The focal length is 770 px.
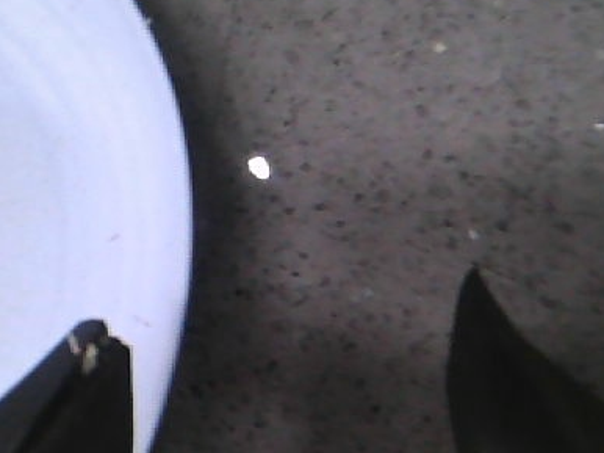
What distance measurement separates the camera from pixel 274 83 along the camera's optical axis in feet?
0.646

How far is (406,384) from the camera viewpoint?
177 millimetres

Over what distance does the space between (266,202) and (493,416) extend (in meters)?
0.102

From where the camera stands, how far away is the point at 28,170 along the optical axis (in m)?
0.191

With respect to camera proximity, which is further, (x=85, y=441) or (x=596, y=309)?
(x=596, y=309)

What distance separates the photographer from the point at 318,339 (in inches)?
7.13

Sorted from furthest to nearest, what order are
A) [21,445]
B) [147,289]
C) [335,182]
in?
[335,182] > [147,289] > [21,445]

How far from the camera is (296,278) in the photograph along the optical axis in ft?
0.607

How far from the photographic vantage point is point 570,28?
0.194 meters

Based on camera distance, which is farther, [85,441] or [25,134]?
[25,134]

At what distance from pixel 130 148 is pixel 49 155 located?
0.094 ft

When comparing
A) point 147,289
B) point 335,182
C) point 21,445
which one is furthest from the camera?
point 335,182

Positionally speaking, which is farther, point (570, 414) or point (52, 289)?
point (52, 289)

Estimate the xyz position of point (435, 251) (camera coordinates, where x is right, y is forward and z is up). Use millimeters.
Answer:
(31, 184, -6)

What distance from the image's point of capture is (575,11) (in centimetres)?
19.5

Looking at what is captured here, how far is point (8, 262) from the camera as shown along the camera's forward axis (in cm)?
18.7

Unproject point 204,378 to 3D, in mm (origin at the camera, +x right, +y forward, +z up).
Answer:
(-23, 181, -35)

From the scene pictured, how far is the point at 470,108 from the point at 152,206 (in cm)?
8.2

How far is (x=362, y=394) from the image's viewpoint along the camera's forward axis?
0.178 meters

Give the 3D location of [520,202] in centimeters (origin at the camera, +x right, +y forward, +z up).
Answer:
(5.1, 18.5, 0.6)

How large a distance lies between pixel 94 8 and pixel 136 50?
0.76 inches
